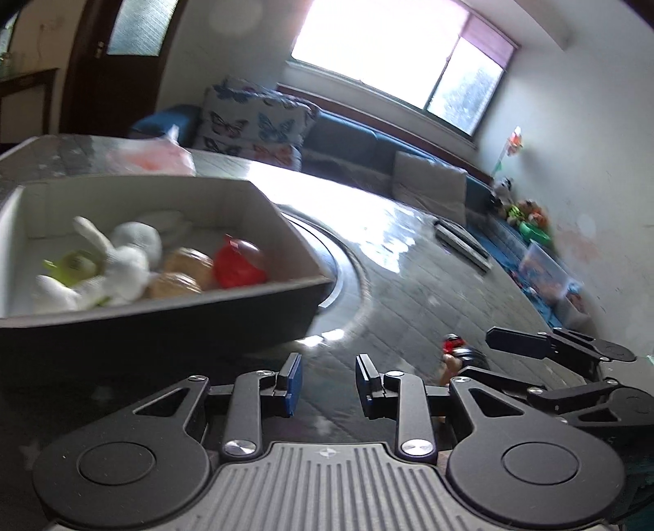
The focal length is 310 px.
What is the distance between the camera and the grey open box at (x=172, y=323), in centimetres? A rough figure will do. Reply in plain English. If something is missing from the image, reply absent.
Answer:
It's roughly 17 cm from the lens.
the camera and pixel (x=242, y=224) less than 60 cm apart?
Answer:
yes
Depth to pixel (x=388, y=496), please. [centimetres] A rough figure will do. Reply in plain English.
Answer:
Looks like 5 cm.
